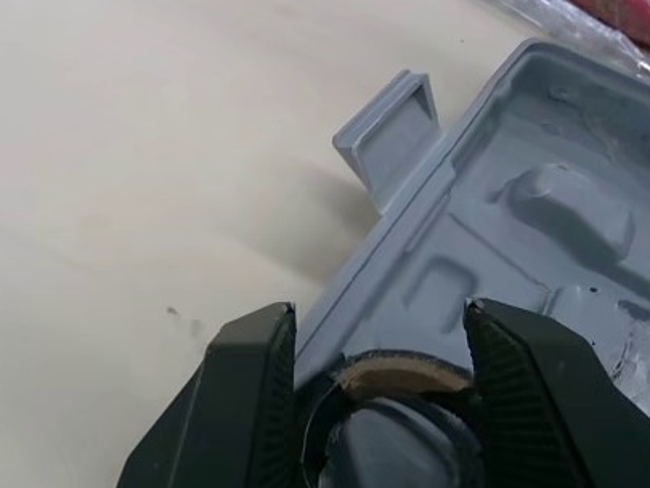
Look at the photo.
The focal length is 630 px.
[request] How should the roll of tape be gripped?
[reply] By its outer sides, gently
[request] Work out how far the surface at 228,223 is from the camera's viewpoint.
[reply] About 0.15m.
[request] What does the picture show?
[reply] A dark two-fingered gripper is around a black roll with a brown inner ring, over a grey molded plastic case on a pale surface.
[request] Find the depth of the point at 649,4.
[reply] 0.27m.
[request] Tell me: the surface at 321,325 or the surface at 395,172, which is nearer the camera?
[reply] The surface at 321,325 is closer to the camera.
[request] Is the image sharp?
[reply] No, it looks somewhat soft and slightly blurry.
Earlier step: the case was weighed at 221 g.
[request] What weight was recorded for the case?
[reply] The case was recorded at 221 g.
